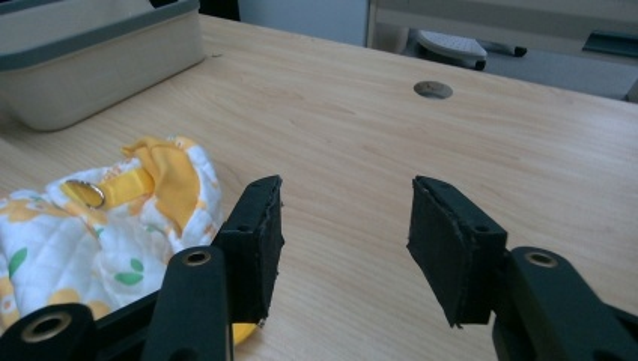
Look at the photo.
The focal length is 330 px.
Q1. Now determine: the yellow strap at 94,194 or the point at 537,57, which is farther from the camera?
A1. point at 537,57

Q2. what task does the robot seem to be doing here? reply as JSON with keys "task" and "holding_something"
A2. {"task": "probably picking up the fabric item from the table, maybe to put it in the bin", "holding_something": false}

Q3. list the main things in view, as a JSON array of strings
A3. ["black gripper jaws", "wood-grain table", "floral fabric item with yellow strap", "beige bin with grey rim", "round hole in the tabletop"]

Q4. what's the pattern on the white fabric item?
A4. yellow-orange flowers and green leaves

